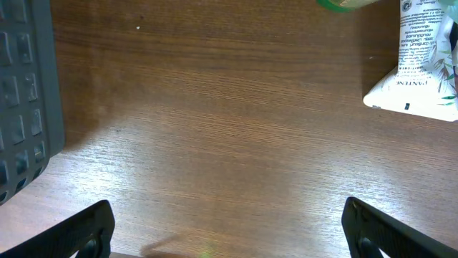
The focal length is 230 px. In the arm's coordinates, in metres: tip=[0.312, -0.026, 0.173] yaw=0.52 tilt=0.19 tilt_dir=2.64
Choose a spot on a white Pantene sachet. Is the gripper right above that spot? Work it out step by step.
White Pantene sachet: at (422, 65)
Going straight down, the gripper lands at: (244, 112)
Error right in the image: about 0.148 m
Error up in the image: about 0.056 m
Image right, in the arm's axes = (cos(yaw), sin(yaw)) = (cos(0.52), sin(0.52)) = (0.868, 0.497)
Image up, in the arm's axes = (-sin(yaw), cos(yaw)) = (-0.497, 0.868)
Move = error right * image right + error up * image up = 0.148 * (0.868, 0.497) + 0.056 * (-0.497, 0.868) = (0.101, 0.122) m
Goal = tip + move = (0.312, -0.026) + (0.101, 0.122) = (0.413, 0.096) m
Distance to move = sqrt(0.101^2 + 0.122^2) = 0.158 m
Lined up (within 0.02 m)? 0.158 >= 0.02, so no
